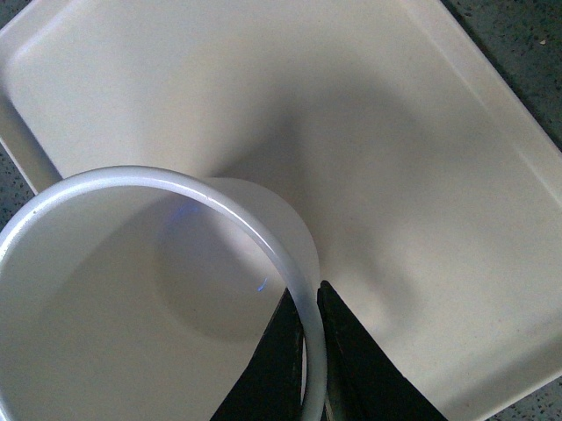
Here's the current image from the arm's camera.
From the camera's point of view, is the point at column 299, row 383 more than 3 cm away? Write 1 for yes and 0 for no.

1

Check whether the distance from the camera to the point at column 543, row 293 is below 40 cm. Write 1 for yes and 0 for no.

1

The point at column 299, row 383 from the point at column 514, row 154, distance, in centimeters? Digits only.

15.6

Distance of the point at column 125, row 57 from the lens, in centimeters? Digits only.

18.2

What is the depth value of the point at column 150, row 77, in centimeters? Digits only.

18.1

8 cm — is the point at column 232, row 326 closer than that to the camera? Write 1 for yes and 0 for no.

0

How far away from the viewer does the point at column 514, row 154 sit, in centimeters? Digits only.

16.2

